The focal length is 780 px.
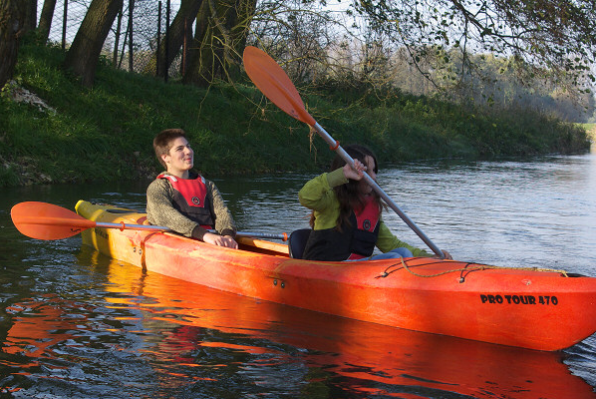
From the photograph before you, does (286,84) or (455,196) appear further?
(455,196)

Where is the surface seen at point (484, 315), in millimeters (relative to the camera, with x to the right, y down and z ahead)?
(978, 608, 4053)

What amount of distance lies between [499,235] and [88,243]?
3932mm

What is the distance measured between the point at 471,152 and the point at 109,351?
67.7 ft

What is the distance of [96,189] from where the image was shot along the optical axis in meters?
10.1

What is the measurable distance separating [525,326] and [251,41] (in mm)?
6679

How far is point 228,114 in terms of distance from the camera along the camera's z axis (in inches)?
576

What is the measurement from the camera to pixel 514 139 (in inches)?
1041

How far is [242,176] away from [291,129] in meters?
2.54

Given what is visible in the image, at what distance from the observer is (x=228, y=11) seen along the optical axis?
11865 mm

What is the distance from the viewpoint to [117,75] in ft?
44.6

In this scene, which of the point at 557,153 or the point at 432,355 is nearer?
the point at 432,355

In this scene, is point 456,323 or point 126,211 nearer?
point 456,323

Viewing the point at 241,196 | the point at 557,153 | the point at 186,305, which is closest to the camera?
the point at 186,305

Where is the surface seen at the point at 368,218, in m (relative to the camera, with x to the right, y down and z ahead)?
(0.44, 0.12, 4.87)

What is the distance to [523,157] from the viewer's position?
2455cm

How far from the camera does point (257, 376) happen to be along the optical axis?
3454 millimetres

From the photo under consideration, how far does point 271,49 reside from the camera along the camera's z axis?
8.66 m

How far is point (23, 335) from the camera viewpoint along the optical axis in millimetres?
3959

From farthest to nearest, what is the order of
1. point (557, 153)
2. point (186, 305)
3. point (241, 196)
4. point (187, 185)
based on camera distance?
point (557, 153) → point (241, 196) → point (187, 185) → point (186, 305)

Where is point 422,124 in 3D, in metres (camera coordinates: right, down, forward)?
(3.57, -2.16, 22.41)

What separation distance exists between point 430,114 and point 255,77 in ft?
61.1

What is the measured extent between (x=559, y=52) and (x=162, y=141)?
514 cm
